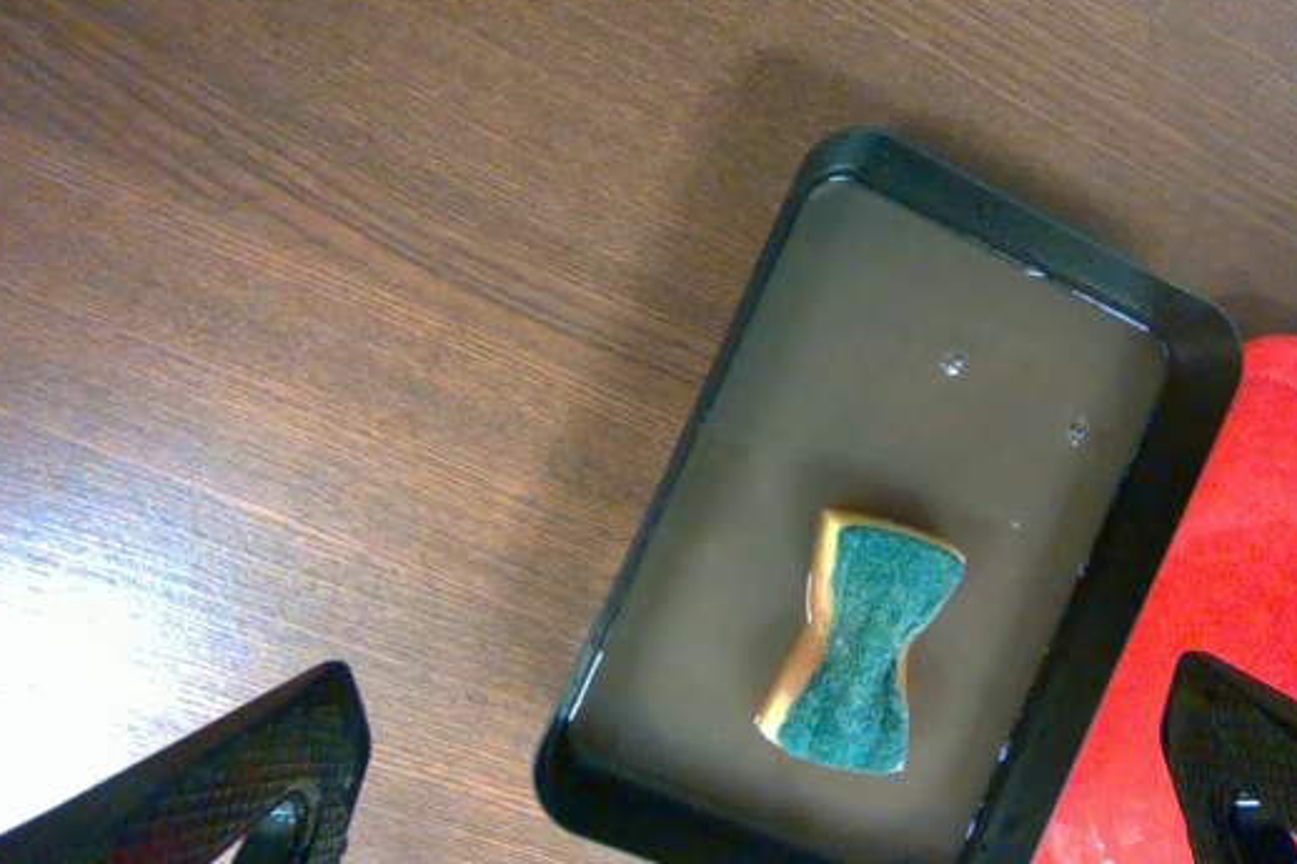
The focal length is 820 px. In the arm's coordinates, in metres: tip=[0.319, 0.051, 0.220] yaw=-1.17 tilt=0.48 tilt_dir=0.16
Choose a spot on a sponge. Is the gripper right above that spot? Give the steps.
Sponge: pixel (887, 567)
Going straight down, the gripper lands at: (694, 505)
Offset right in the image ≈ 0.071 m
Offset up in the image ≈ -0.020 m
Image right, in the arm's axes = (cos(yaw), sin(yaw)) = (cos(-1.17), sin(-1.17)) = (0.390, -0.921)
Image up, in the arm's axes = (-sin(yaw), cos(yaw)) = (0.921, 0.390)
Move = offset right × image right + offset up × image up = 0.071 × (0.390, -0.921) + (-0.020) × (0.921, 0.390) = (0.009, -0.073) m
New position = tip + move = (0.319, 0.051) + (0.009, -0.073) = (0.328, -0.022) m
Distance to move = √(0.009² + (-0.073)²) = 0.074 m
Lined up (within 0.02 m)? 0.074 ≥ 0.02, so no
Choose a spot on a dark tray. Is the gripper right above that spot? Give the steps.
Dark tray: pixel (632, 815)
Going straight down, the gripper lands at: (694, 505)
Offset right in the image ≈ -0.022 m
Offset up in the image ≈ -0.117 m
Image right, in the arm's axes = (cos(yaw), sin(yaw)) = (cos(-1.17), sin(-1.17)) = (0.390, -0.921)
Image up, in the arm's axes = (-sin(yaw), cos(yaw)) = (0.921, 0.390)
Move = offset right × image right + offset up × image up = -0.022 × (0.390, -0.921) + (-0.117) × (0.921, 0.390) = (-0.116, -0.025) m
New position = tip + move = (0.319, 0.051) + (-0.116, -0.025) = (0.203, 0.026) m
Distance to move = √((-0.116)² + (-0.025)²) = 0.119 m
Lined up (within 0.02 m)? 0.119 ≥ 0.02, so no
